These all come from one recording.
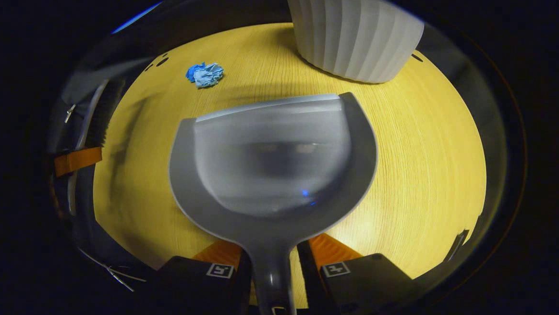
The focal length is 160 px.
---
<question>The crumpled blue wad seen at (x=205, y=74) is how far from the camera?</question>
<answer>about 18.1 cm</answer>
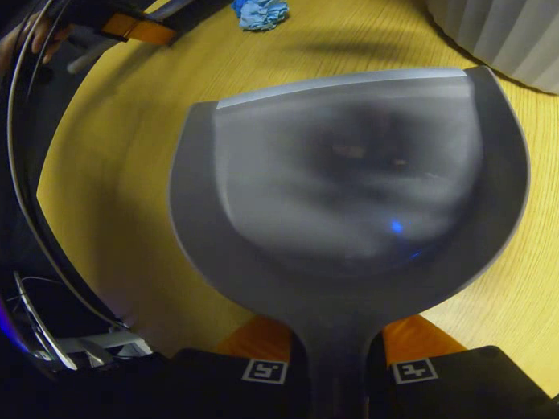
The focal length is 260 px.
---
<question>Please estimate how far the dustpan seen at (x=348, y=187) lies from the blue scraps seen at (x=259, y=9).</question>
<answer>about 19.4 cm</answer>
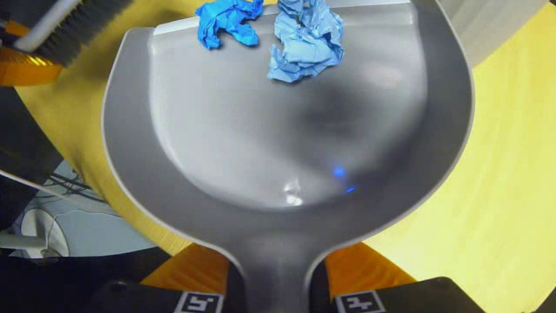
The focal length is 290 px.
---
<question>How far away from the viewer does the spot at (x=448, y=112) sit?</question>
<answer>about 11.7 cm</answer>
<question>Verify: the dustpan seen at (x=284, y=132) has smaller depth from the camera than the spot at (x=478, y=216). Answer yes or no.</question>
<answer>yes</answer>
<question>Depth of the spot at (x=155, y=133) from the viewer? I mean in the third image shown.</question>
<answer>about 16.0 cm</answer>
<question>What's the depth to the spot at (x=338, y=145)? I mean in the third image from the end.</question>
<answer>about 14.9 cm</answer>
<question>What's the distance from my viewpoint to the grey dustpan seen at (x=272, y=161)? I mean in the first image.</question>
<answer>about 15.2 cm</answer>
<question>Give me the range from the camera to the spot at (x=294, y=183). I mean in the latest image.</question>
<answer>about 15.0 cm</answer>
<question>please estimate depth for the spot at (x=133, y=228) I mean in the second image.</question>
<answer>about 22.5 cm</answer>
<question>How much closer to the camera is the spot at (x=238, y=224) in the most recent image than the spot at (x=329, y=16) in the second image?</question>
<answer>3.0 cm</answer>
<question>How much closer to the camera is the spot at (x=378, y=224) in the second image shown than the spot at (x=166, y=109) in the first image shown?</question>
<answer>7.1 cm</answer>
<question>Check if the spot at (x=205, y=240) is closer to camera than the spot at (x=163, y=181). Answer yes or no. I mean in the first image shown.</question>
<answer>yes</answer>
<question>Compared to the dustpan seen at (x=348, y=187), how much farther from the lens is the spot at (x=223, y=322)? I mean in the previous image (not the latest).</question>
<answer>about 3.6 cm</answer>
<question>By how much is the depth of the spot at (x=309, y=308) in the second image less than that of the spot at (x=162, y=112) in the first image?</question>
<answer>8.9 cm</answer>
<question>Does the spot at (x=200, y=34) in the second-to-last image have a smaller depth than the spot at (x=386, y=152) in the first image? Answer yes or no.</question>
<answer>no</answer>
